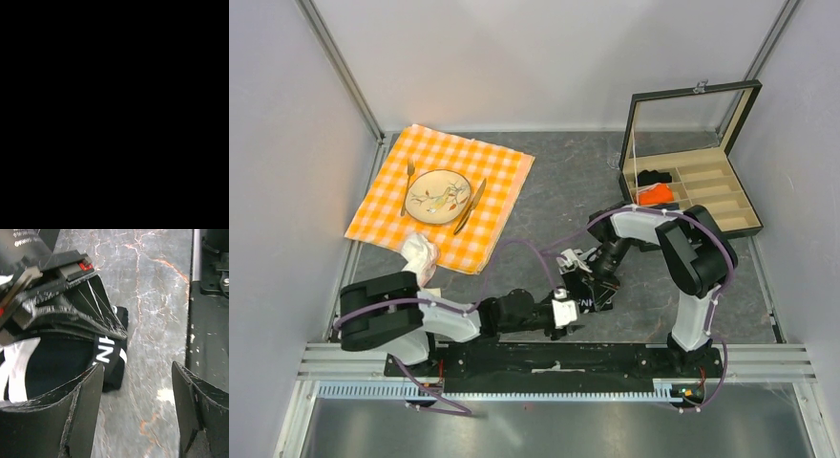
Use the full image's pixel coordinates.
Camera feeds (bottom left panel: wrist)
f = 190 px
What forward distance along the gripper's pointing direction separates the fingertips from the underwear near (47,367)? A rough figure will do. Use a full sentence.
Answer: Moving straight along its axis, the tool tip reaches the level of the underwear near (47,367) after 0.03 m.
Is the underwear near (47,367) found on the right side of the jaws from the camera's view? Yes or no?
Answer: no
